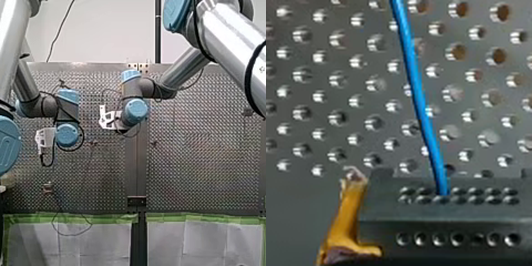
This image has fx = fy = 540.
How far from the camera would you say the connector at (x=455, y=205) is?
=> Approximately 0.120 m
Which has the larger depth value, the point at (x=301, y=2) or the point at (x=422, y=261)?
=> The point at (x=301, y=2)
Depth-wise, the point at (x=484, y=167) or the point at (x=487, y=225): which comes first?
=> The point at (x=487, y=225)
